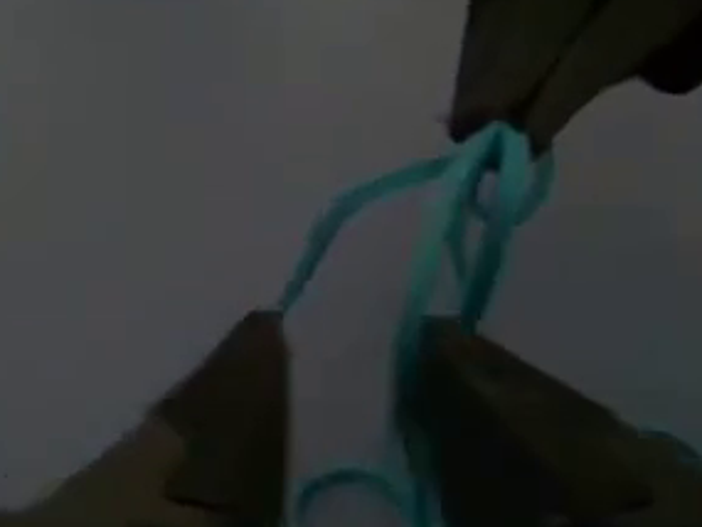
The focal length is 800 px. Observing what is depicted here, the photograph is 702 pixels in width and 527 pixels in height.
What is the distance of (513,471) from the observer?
0.253 ft

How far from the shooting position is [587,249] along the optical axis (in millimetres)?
261

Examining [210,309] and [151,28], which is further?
[151,28]

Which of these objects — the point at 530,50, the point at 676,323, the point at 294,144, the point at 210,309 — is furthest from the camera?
the point at 294,144

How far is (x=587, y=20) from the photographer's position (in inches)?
4.88

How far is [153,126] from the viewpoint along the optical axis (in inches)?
10.88

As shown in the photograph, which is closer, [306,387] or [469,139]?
[469,139]

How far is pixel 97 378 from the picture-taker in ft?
0.658

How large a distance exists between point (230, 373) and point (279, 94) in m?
0.227

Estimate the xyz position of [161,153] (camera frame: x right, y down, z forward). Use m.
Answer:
(-0.065, -0.037, 0.267)

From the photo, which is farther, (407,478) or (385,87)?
(385,87)

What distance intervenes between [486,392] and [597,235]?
0.195 metres

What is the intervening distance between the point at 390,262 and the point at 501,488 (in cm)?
16.6

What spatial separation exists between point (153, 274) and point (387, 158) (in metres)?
0.096

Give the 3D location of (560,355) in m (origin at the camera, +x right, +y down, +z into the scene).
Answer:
(0.058, 0.025, 0.228)

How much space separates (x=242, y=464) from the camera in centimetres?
6.7

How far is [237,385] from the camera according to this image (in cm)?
8.3

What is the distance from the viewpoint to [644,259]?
0.859 ft

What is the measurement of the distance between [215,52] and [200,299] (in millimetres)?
133

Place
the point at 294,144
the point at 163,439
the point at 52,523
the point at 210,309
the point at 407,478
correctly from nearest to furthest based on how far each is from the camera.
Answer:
the point at 52,523 → the point at 163,439 → the point at 407,478 → the point at 210,309 → the point at 294,144

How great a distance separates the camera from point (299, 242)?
0.806 feet

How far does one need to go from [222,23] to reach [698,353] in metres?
0.221

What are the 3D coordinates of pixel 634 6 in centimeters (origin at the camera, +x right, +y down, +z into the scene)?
(4.4, -4.1, 12.7)
